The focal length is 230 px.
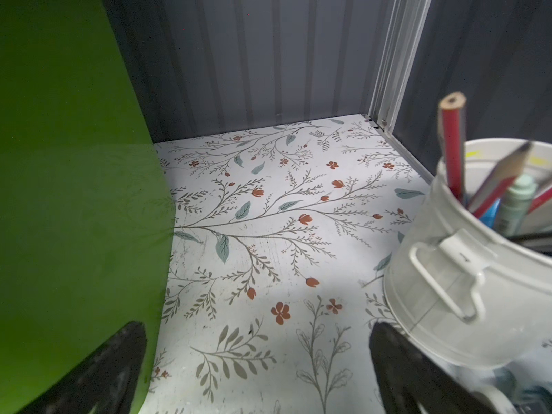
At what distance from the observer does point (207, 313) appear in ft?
0.661

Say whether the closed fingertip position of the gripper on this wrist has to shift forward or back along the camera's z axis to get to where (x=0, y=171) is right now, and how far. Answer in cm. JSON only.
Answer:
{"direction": "back", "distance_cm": 2.1}

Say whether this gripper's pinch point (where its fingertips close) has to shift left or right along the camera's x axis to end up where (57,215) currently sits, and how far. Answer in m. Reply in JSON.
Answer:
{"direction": "left", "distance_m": 0.091}

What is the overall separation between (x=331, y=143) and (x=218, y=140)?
19.5cm

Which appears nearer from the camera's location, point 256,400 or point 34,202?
point 34,202

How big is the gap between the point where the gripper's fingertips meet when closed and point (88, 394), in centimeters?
5.5

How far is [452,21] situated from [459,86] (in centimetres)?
7.8

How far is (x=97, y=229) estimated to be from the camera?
12.6cm

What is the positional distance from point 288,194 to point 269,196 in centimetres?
2.5

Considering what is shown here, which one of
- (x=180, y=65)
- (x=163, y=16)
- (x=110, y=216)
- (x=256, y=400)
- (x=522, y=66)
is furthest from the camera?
(x=180, y=65)

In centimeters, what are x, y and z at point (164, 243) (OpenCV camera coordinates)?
(-11.5, 3.5, 22.9)

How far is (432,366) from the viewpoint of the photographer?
7.6 centimetres

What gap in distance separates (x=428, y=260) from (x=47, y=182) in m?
0.193

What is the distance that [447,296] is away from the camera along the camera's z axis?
12.8 cm

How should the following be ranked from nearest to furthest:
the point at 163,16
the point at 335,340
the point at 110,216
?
the point at 110,216 → the point at 335,340 → the point at 163,16

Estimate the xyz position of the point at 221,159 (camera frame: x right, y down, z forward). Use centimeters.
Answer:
(-9.0, -7.2, 36.5)

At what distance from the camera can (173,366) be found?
0.570 feet

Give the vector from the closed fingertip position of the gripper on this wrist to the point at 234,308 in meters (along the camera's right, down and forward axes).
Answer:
(-0.029, 0.035, 0.109)

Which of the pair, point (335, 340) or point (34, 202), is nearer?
point (34, 202)

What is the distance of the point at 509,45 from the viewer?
25.4 cm

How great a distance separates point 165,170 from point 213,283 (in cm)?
21.2

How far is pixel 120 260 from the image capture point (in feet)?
0.478

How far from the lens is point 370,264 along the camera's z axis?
23.1 centimetres

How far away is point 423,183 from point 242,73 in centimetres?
32.0

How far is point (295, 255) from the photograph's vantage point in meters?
0.239

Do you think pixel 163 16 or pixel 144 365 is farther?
pixel 163 16

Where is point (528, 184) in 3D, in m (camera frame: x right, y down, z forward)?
(0.106, -0.009, 0.106)
